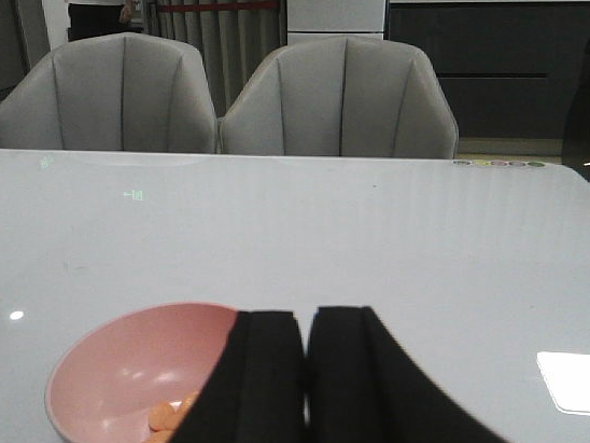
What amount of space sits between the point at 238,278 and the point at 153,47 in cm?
83.2

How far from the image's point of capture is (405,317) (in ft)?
1.530

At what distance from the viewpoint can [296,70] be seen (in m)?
1.139

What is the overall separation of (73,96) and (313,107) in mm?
537

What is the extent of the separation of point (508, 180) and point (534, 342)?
15.47 inches

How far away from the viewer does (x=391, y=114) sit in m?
1.100

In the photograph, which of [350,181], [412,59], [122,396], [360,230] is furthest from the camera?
[412,59]

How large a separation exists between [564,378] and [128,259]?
41.8 cm

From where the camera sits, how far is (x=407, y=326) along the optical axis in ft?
1.493

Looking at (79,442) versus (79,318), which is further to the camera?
(79,318)

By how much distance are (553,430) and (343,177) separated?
49.7cm

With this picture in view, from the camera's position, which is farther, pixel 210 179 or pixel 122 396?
pixel 210 179

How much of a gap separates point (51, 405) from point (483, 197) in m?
0.588

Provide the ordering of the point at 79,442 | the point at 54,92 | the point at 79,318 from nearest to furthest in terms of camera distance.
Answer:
the point at 79,442 < the point at 79,318 < the point at 54,92

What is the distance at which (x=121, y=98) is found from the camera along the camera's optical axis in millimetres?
1209

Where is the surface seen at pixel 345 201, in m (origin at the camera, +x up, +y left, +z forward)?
(0.027, -0.067, 0.708)

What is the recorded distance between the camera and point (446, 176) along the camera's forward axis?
791 mm

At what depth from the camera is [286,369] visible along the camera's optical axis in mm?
93

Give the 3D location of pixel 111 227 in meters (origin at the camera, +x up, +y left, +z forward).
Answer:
(-0.008, 0.220, 0.638)

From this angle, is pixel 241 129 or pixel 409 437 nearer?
pixel 409 437

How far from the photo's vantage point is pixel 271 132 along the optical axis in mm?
1132

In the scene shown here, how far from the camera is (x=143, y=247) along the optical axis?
1.943ft

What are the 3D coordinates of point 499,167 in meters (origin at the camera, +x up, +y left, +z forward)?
(0.084, -0.316, 0.824)
